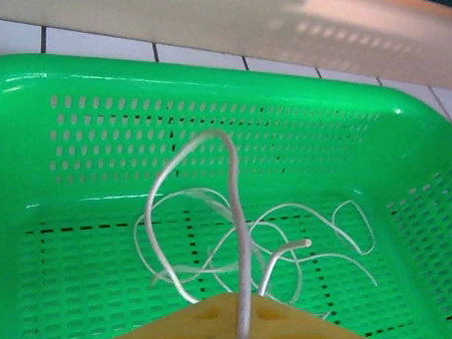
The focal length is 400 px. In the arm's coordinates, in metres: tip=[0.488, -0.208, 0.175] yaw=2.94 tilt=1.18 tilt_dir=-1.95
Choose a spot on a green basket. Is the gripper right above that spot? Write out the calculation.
Green basket: pixel (210, 76)
Spot straight below the gripper: below the image
Gap right in the image ≈ 0.010 m
Gap up in the image ≈ 0.164 m
Image right, in the arm's axes = (cos(yaw), sin(yaw)) = (cos(2.94), sin(2.94)) = (-0.980, 0.200)
Image up, in the arm's axes = (-sin(yaw), cos(yaw)) = (-0.200, -0.980)
Move = gap right × image right + gap up × image up = 0.010 × (-0.980, 0.200) + 0.164 × (-0.200, -0.980) = (-0.043, -0.159) m
New position = tip + move = (0.488, -0.208) + (-0.043, -0.159) = (0.445, -0.367) m
Distance to move = √((-0.043)² + (-0.159)²) = 0.165 m
Lined up (within 0.02 m)? 0.165 ≥ 0.02, so no
